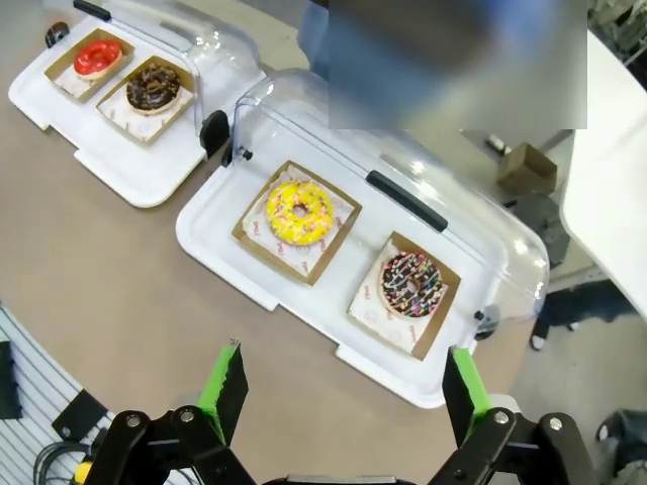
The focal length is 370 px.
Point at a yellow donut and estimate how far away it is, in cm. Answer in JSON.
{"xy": [299, 207], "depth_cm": 51.5}
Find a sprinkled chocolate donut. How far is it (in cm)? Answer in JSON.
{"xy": [409, 280], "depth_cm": 50.5}
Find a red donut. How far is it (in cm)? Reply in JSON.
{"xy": [95, 58], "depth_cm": 49.8}
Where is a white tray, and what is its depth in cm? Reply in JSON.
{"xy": [207, 219], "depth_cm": 48.7}
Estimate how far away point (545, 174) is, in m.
1.69
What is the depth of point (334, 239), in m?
0.52
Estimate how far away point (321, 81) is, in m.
0.39
